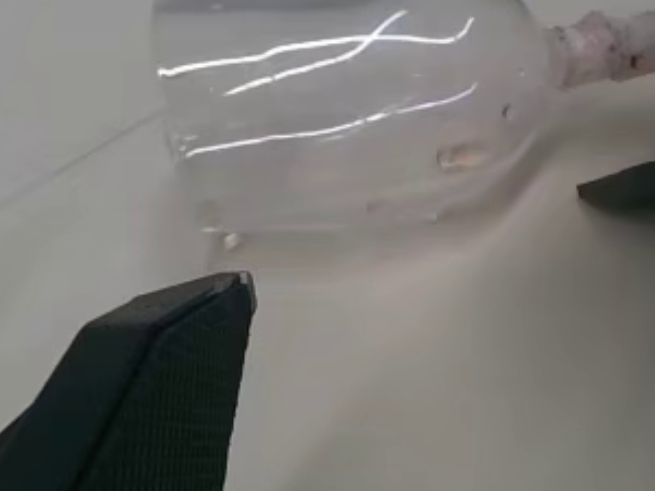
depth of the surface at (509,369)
186 millimeters.
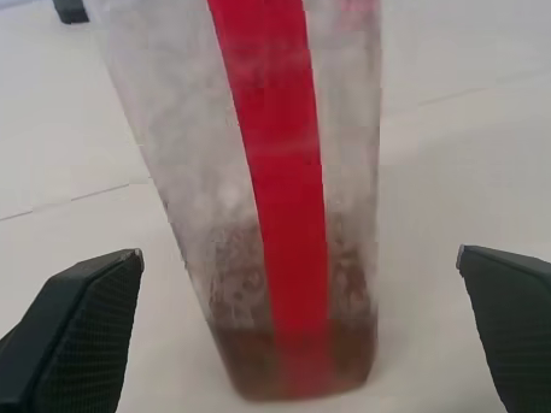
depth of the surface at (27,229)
207 millimeters.
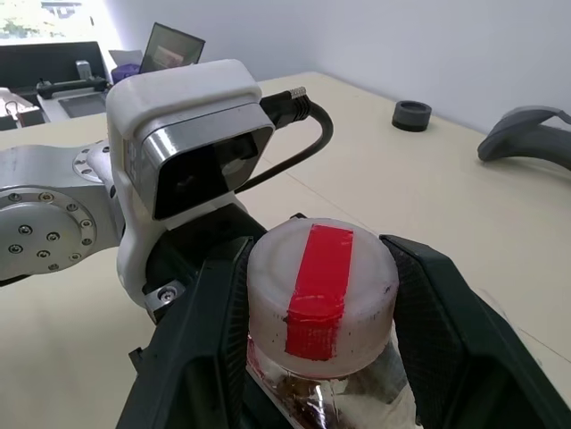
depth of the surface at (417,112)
589 millimeters.
